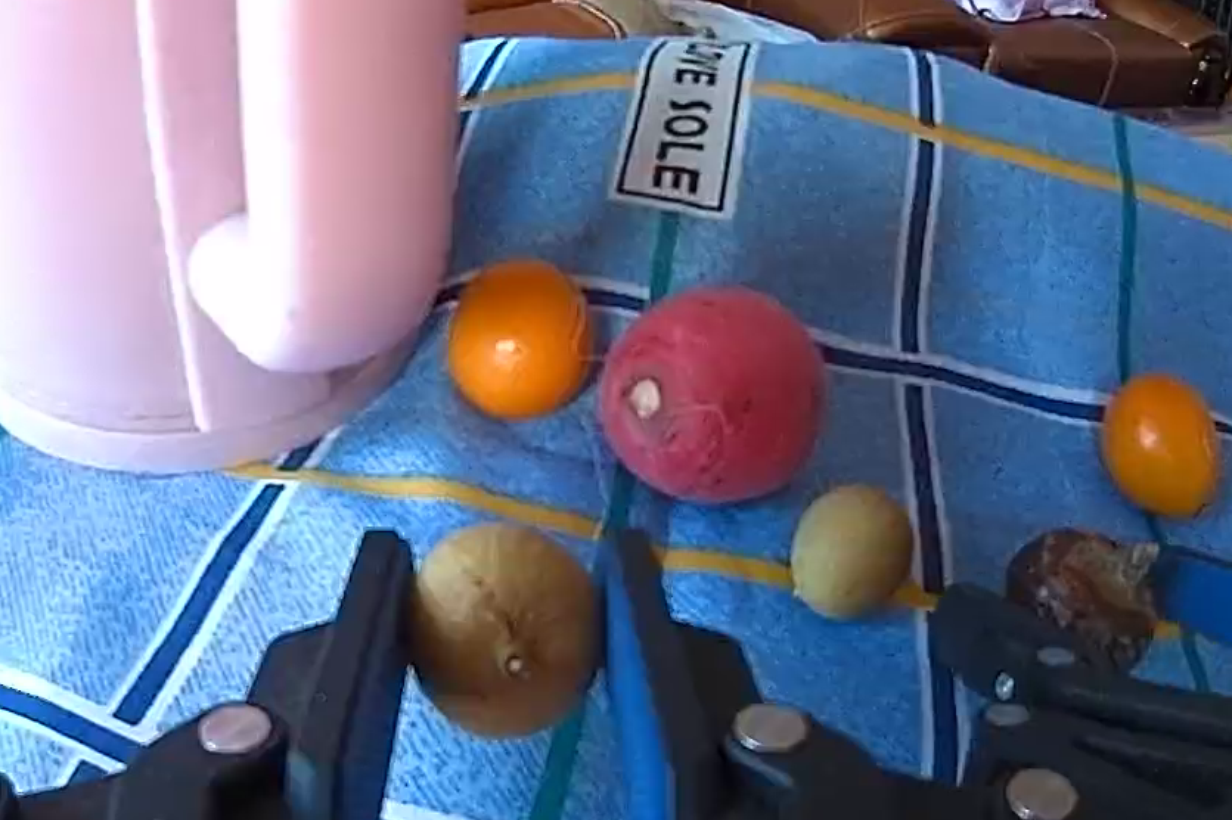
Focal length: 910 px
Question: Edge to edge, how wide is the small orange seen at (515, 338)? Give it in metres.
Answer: ~0.034 metres

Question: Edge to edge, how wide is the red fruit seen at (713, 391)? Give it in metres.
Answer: ~0.051 metres

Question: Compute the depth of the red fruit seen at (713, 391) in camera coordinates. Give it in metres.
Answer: ~0.184 metres

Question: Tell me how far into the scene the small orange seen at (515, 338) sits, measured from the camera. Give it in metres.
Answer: ~0.211 metres

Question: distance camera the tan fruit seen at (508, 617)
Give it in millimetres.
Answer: ~103 millimetres

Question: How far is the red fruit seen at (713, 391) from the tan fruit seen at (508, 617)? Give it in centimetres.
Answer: ~9.4 centimetres

